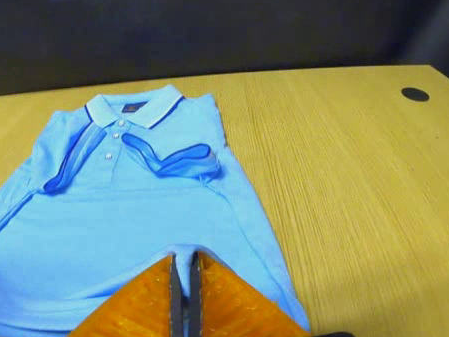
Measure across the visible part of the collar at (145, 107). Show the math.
Real size: about 14.7 cm
Edge pixels: (90, 116), (177, 103)
Apparent size = sqrt((177 - 90)^2 + (116 - 103)^2) = 88 px
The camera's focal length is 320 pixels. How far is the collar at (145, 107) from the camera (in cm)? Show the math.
Depth = focal length * real size / apparent size = 320 * 14.7 / 88 = 53.5 cm
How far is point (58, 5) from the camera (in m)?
0.53
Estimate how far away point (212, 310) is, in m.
0.09
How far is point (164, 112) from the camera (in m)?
0.50
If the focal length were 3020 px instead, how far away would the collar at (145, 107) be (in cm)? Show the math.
Depth = focal length * real size / apparent size = 3020 * 14.7 / 88 = 504.5 cm
